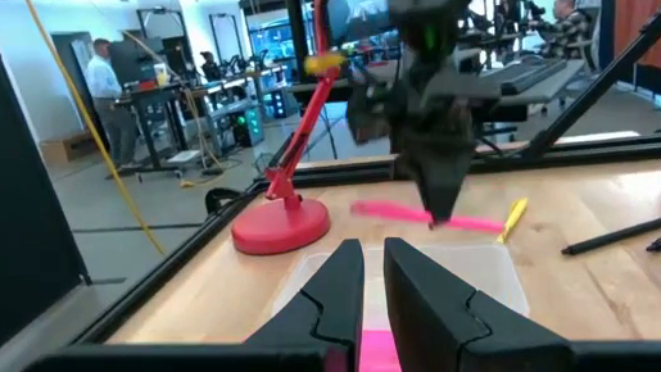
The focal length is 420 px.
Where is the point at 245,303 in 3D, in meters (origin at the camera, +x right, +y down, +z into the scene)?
(-0.096, 0.134, 0.475)

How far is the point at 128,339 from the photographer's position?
44.4 centimetres

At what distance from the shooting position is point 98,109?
4.41 meters

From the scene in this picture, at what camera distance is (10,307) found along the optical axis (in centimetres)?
212.8

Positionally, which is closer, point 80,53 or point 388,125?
point 388,125

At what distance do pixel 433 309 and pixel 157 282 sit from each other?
53.8 centimetres

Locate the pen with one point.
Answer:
(404, 212)

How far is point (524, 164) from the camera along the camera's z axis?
71.8cm

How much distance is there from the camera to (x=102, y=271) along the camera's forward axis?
2660 mm

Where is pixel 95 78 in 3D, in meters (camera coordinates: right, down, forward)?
(-2.459, -1.122, 4.302)

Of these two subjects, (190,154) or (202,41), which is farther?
(202,41)

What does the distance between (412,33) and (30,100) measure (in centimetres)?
526.5

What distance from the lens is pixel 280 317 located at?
0.07 metres

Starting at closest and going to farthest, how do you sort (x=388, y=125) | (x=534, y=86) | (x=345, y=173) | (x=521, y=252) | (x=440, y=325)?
(x=440, y=325), (x=388, y=125), (x=521, y=252), (x=345, y=173), (x=534, y=86)

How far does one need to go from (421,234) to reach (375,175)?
0.24m

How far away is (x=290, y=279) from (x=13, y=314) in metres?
2.34

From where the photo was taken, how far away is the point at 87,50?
14.777 ft

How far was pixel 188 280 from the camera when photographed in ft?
1.79
